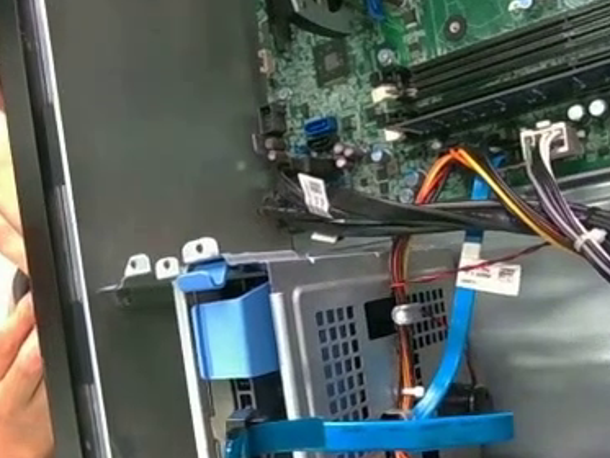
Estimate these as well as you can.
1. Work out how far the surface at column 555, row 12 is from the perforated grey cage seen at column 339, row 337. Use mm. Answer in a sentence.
The perforated grey cage seen at column 339, row 337 lies at a distance from the surface at column 555, row 12 of about 170 millimeters.
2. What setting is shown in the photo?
It is the inside of an open desktop computer case.
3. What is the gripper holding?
No gripper can be seen holding anything in the photo.
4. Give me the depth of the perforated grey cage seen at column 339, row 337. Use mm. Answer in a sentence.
The camera sees the perforated grey cage seen at column 339, row 337 at a depth of 239 millimeters.
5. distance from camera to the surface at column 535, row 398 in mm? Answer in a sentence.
The surface at column 535, row 398 lies at roughly 307 millimeters from the camera.
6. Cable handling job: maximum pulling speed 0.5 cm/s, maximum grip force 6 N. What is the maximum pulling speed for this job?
The maximum pulling speed is 0.5 cm/s.
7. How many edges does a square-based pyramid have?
Eight edges
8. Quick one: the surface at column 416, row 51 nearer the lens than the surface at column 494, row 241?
No
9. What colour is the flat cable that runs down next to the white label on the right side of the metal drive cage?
Blue
